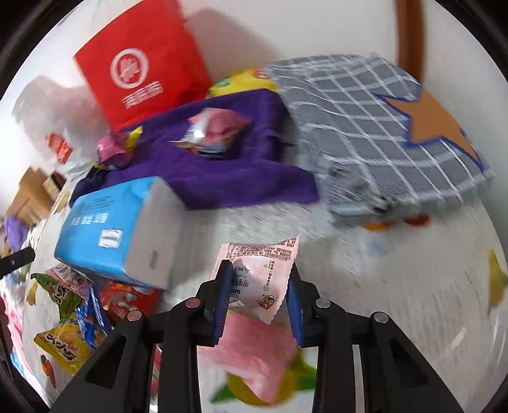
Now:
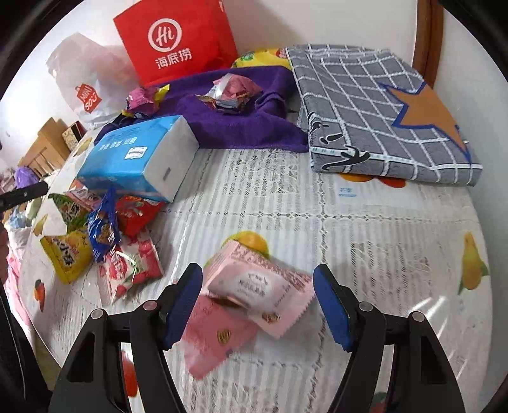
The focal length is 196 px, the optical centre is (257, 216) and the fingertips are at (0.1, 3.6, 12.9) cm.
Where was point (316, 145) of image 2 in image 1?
[344, 204]
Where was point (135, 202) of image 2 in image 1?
[124, 294]
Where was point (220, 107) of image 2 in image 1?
[204, 153]
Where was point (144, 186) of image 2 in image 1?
[129, 279]
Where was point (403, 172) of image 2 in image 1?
[430, 208]
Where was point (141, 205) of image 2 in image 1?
[133, 298]
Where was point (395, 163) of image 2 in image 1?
[424, 202]
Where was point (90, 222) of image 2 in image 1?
[81, 322]
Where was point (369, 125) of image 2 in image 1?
[385, 155]
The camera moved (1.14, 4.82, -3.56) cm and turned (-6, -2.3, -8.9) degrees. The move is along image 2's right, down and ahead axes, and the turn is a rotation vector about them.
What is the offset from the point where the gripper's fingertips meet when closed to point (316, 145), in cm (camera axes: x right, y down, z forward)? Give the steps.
In image 1: (344, 204)
Lens distortion: too large to triangulate
Depth ≈ 15.2 cm
Right of the camera ≈ 4.9 cm
Down from the camera ≈ -6.0 cm
From the fingertips = (right, down, depth) - fingertips = (4.9, -6.0, 15.2) - (0.1, 3.6, 12.9) = (4.8, -9.6, 2.3) cm
Between the fingers? no
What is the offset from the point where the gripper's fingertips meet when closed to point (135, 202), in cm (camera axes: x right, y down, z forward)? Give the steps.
In image 1: (124, 294)
Lens distortion: too large to triangulate
Depth ≈ 17.1 cm
Right of the camera ≈ -12.5 cm
Down from the camera ≈ -1.4 cm
From the fingertips = (right, down, depth) - fingertips = (-12.5, -1.4, 17.1) - (0.1, 3.6, 12.9) = (-12.6, -5.0, 4.2) cm
Between the fingers? no
